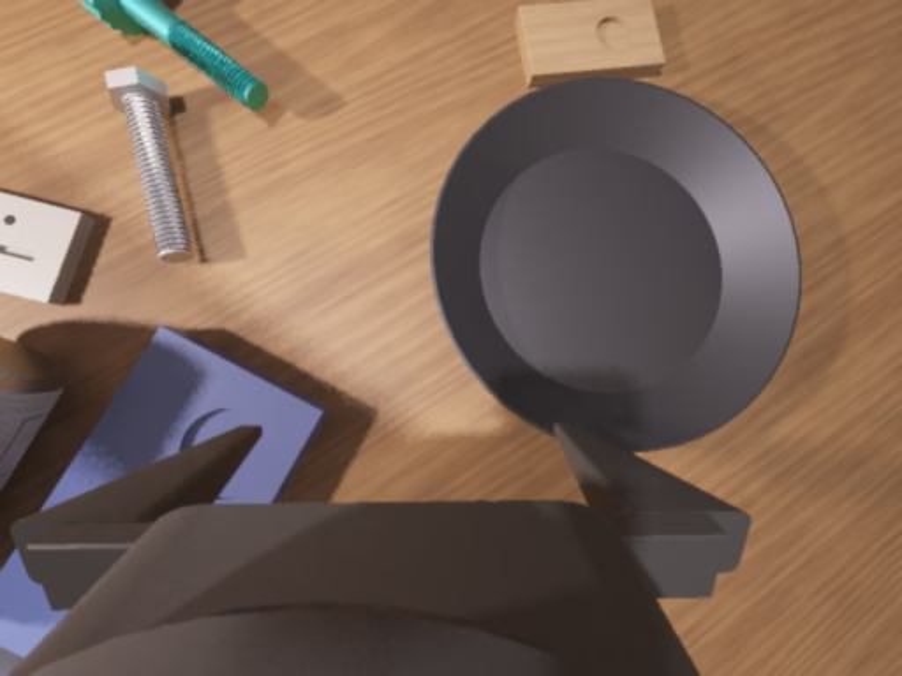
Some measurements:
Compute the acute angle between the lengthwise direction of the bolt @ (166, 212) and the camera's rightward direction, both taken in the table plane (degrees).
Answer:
approx. 74 deg
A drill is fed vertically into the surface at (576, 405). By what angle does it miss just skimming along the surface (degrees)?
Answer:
approx. 53 deg
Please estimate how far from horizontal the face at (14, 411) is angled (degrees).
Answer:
approx. 86 deg
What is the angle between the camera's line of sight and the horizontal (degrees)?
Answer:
approx. 82 deg
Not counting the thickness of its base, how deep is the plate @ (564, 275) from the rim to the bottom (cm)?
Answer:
approx. 2.1 cm
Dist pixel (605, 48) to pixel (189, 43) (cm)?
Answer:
approx. 23.2 cm
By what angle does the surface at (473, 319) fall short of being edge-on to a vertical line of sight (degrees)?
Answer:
approx. 53 deg
